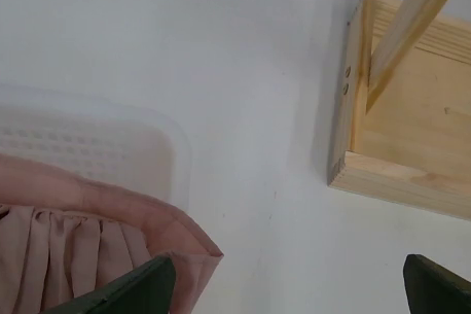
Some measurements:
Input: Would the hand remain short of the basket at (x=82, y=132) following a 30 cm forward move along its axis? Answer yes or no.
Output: no
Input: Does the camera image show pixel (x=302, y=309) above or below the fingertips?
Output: Pixel (x=302, y=309) appears below the fingertips in the camera image.
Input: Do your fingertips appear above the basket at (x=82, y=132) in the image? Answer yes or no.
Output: No.
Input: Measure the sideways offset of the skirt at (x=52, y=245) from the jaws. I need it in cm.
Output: Approximately 14.0 cm left.
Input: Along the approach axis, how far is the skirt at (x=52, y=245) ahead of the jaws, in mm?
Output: About 56 mm.
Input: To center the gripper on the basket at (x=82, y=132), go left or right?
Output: The answer is left.
